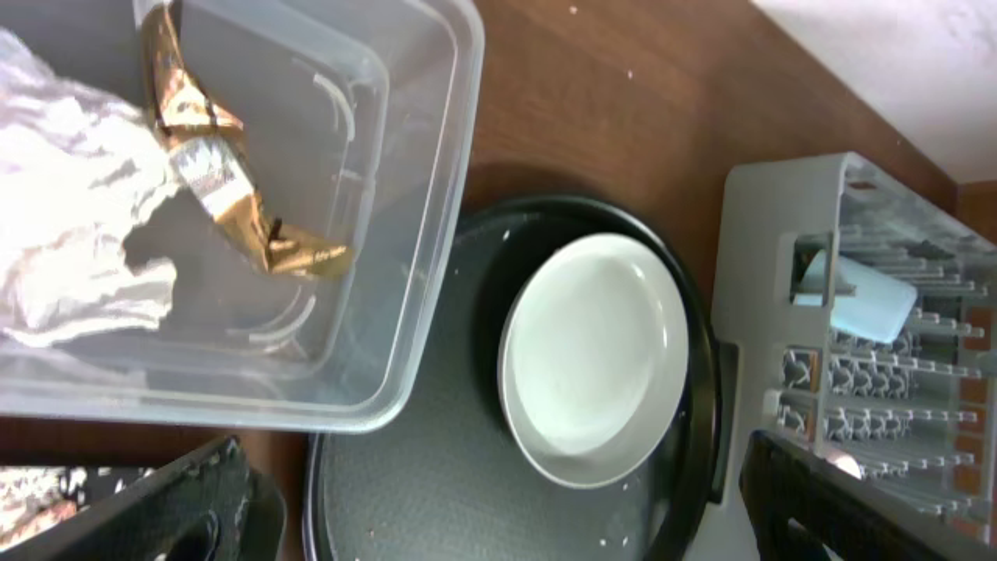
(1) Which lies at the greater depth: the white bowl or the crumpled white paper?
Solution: the white bowl
